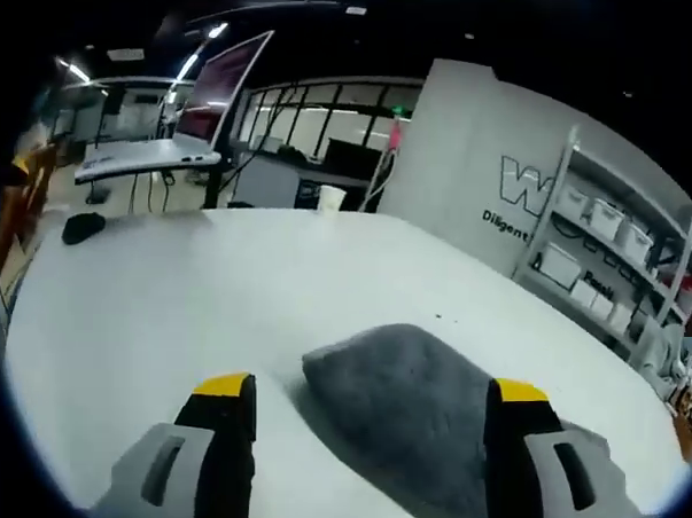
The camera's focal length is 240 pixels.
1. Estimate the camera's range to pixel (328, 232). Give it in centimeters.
Approx. 57.5 centimeters.
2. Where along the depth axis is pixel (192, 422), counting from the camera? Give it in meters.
Approx. 0.063 meters.
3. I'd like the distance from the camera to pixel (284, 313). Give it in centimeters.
Approx. 26.5 centimeters.
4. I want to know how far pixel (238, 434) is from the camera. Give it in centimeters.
Approx. 6.2 centimeters.
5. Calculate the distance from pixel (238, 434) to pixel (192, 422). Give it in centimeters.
Approx. 2.2 centimeters.
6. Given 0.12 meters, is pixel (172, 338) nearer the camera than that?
Nope.
